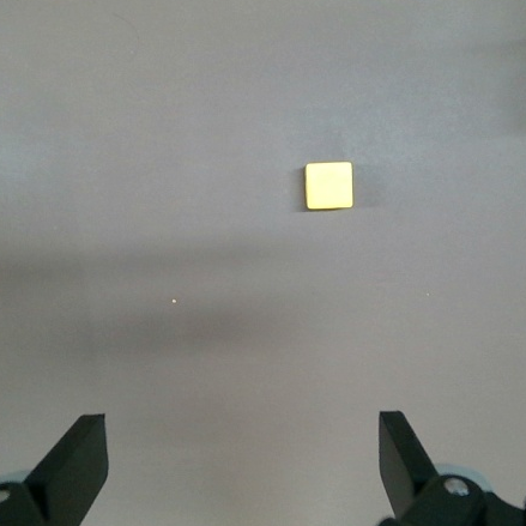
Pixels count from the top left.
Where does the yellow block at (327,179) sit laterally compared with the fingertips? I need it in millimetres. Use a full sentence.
The side offset from the fingertips to the yellow block at (327,179) works out to 72 mm right.
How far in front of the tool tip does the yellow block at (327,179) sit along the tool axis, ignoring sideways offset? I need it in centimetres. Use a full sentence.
Measured along the approach axis, the fingertips are short of the yellow block at (327,179) by 34.9 cm.
